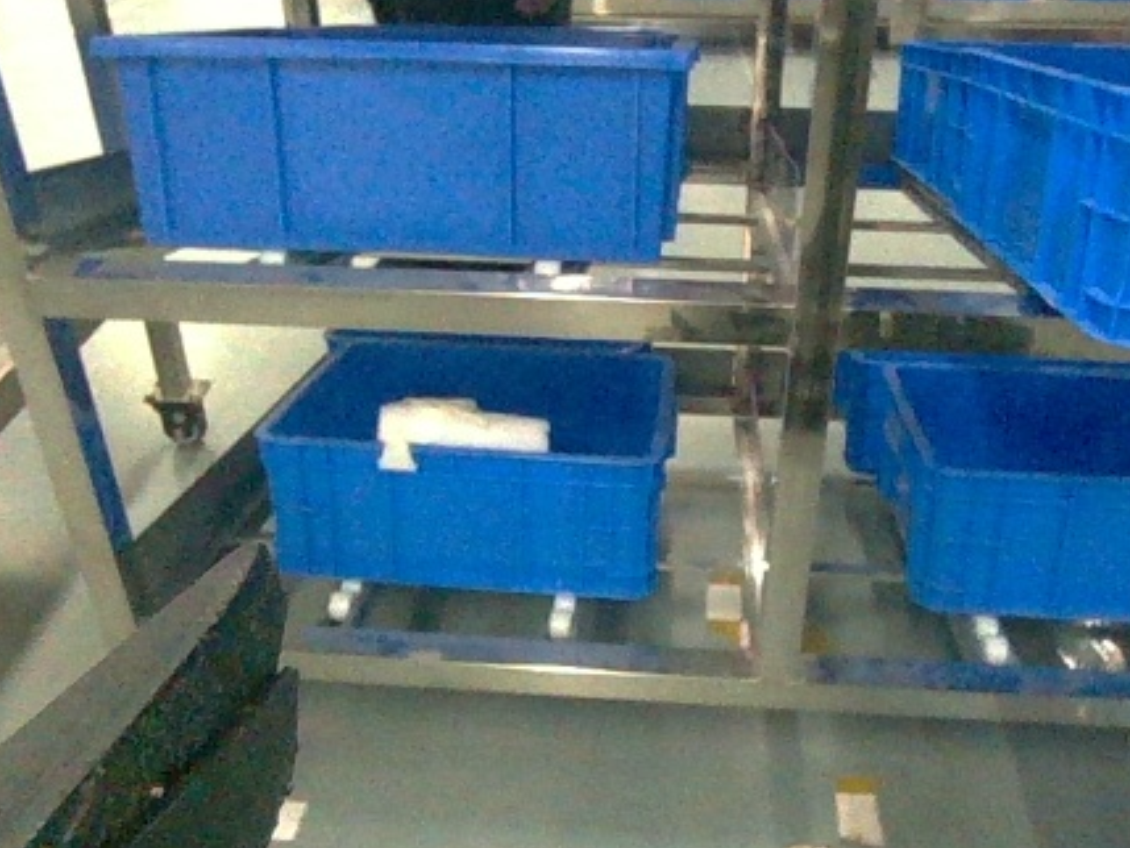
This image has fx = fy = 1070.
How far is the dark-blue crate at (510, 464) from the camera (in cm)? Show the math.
Real size ≈ 41.3 cm
Opposite edges: (261, 448), (663, 475)
Size in the image = √((663 − 261)² + (475 − 448)²) = 403 px
Depth = focal length × real size ÷ size in the image = 1070 × 41.3 ÷ 403 = 109.7 cm
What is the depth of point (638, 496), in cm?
108.5
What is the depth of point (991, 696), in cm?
102.4
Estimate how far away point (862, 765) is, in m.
1.276
